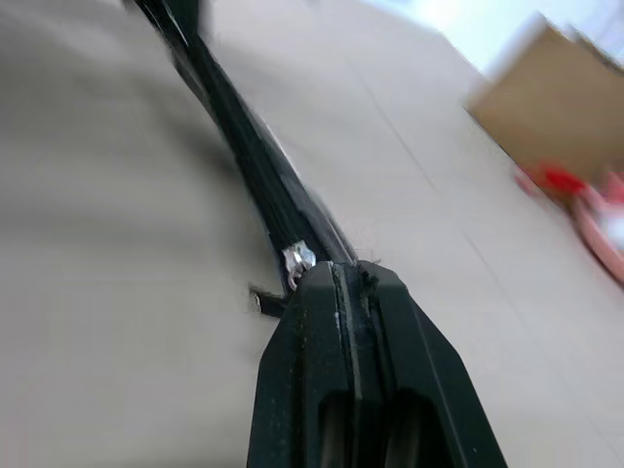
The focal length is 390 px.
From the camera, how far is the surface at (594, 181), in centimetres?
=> 44.0 cm
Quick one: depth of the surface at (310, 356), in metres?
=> 0.060 m
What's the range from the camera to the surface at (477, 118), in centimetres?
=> 52.1 cm
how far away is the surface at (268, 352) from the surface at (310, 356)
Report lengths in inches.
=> 0.3 in
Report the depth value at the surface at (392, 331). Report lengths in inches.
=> 2.6 in
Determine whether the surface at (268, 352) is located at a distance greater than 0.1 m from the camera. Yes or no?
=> no
